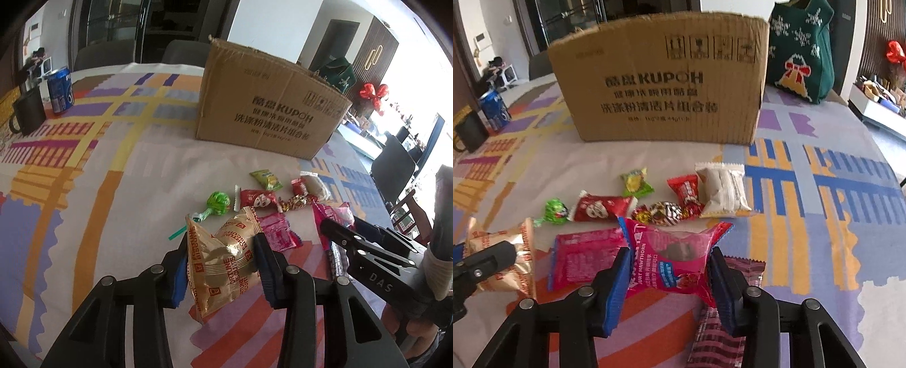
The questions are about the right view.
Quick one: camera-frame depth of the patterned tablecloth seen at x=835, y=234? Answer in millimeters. That's 159 mm.
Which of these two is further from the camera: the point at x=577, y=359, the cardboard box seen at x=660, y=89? The cardboard box seen at x=660, y=89 is the more distant one.
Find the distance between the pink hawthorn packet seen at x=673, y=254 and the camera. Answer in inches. Maybe 4.1 in.
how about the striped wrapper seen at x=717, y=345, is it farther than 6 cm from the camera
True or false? true
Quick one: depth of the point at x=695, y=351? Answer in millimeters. Somewhere near 105 mm.
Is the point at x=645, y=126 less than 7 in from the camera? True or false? false
